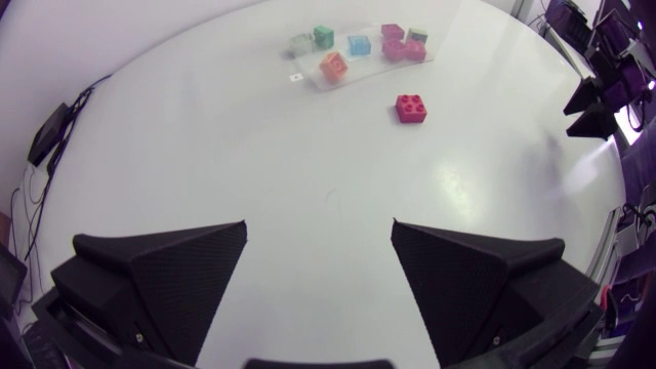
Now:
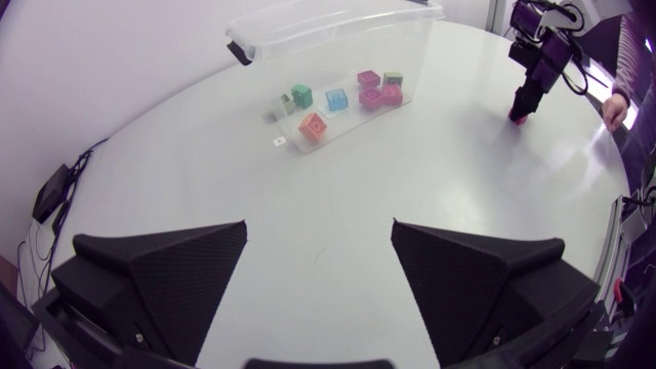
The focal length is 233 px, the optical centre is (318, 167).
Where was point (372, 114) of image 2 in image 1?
[394, 64]
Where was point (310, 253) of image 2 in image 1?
[319, 191]
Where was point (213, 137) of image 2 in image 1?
[226, 70]
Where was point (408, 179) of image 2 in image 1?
[424, 132]
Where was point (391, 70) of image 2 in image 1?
[416, 26]
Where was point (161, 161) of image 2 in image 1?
[168, 92]
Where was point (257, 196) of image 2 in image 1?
[269, 129]
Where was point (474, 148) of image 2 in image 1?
[489, 117]
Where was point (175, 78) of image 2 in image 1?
[189, 14]
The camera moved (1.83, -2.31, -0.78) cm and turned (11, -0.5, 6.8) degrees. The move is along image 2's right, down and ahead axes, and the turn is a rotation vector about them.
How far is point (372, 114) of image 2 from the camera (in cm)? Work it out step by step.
In image 1: (394, 64)
Lens distortion: too large to triangulate
Estimated depth ≈ 35.3 cm
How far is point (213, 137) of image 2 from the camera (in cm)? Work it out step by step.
In image 1: (226, 70)
Lens distortion: too large to triangulate
Estimated depth ≈ 39.1 cm
